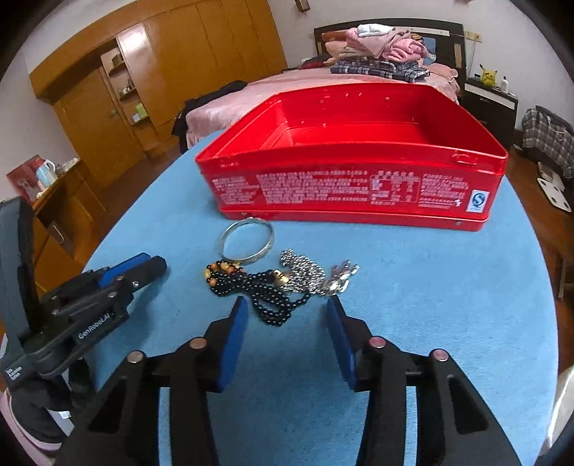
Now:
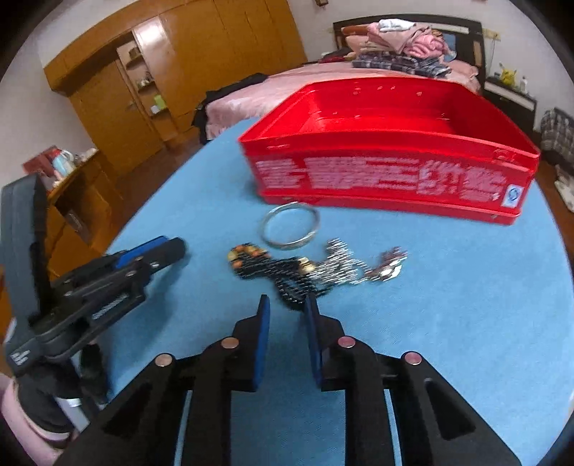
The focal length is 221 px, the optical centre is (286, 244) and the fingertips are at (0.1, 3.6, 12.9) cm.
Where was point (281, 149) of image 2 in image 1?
[233, 167]
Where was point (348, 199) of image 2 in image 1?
[301, 213]
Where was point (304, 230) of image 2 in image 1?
[259, 245]
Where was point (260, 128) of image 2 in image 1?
[219, 144]
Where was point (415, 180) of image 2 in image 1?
[366, 191]
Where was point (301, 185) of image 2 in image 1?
[256, 201]
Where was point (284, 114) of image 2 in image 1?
[247, 127]
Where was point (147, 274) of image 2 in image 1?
[129, 293]
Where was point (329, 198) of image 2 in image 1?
[283, 212]
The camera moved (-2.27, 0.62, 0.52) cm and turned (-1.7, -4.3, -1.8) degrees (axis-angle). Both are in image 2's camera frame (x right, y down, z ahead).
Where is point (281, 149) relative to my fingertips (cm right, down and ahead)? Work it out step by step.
Same point in image 1: (233, 167)
Lens distortion: too large to triangulate
Estimated depth ~ 15.2 cm
Right of the camera ~ -0.4 cm
Down from the camera ~ -7.0 cm
Offset = (right, down, depth) - fingertips = (-0.4, -7.0, 15.2) - (0.1, 3.6, 12.9) = (-0.5, -10.6, 2.3) cm
Is that point where the fingertips would close? no
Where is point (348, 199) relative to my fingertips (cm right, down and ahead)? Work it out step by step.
Same point in image 1: (301, 213)
Lens distortion: too large to triangulate
Estimated depth ~ 16.8 cm
Right of the camera ~ 4.9 cm
Down from the camera ~ -3.6 cm
Offset = (right, down, depth) - fingertips = (4.9, -3.6, 16.8) - (0.1, 3.6, 12.9) = (4.8, -7.2, 3.9) cm
Is that point where the fingertips would close? no
